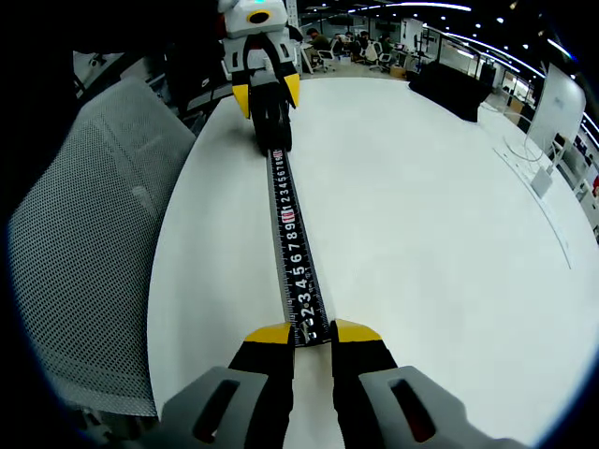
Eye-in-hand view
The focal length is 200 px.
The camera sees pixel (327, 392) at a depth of 9.7 cm.
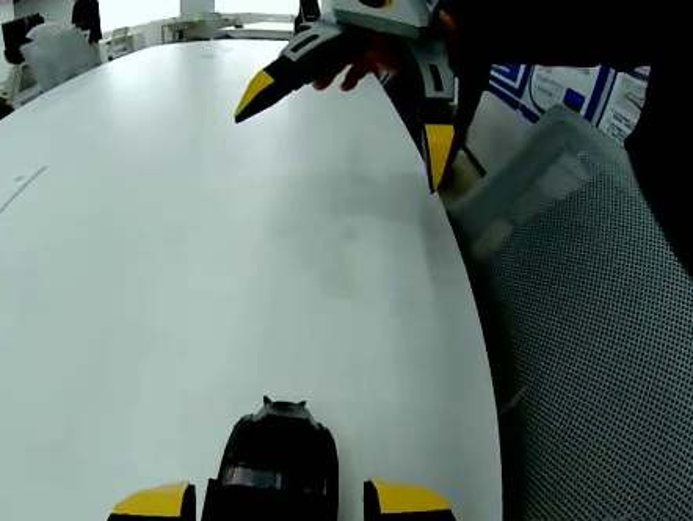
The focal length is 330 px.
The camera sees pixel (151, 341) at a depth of 19.8 cm.
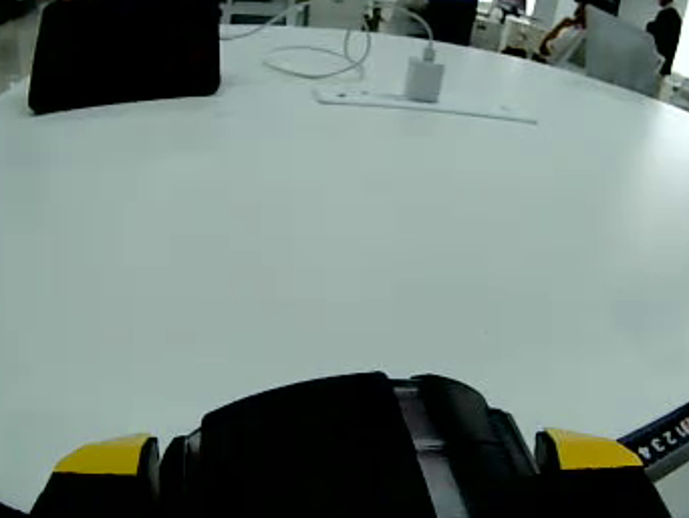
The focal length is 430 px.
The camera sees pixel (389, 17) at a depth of 312.7 cm.
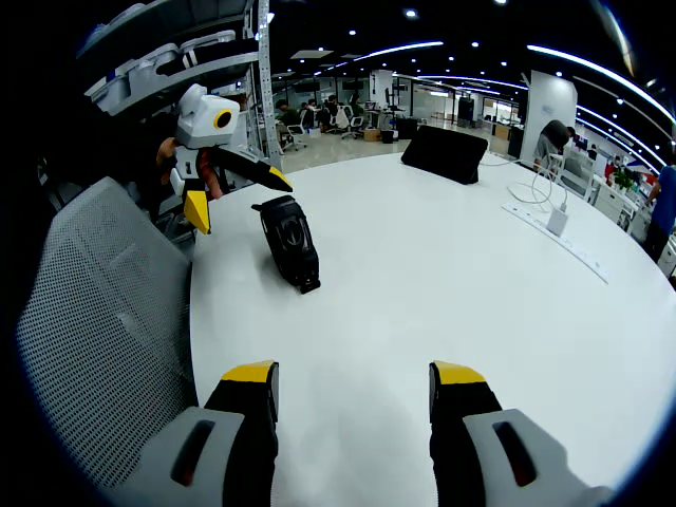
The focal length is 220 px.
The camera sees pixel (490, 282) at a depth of 23.5 cm.
